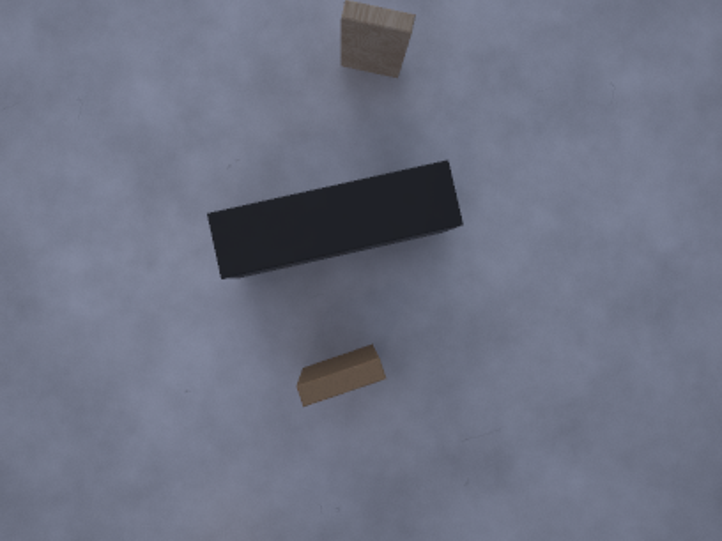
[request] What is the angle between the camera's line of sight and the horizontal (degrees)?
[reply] 88 deg
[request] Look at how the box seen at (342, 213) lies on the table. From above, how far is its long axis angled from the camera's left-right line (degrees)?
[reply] 13 deg
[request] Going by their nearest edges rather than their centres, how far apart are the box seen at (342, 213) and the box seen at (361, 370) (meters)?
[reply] 0.058 m
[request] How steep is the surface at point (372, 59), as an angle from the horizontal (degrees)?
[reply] 90 deg
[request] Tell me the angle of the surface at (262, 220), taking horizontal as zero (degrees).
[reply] 0 deg
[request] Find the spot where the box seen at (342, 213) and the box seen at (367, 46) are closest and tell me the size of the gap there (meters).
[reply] 0.066 m
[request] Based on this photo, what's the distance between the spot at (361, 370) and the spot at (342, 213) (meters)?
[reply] 0.083 m
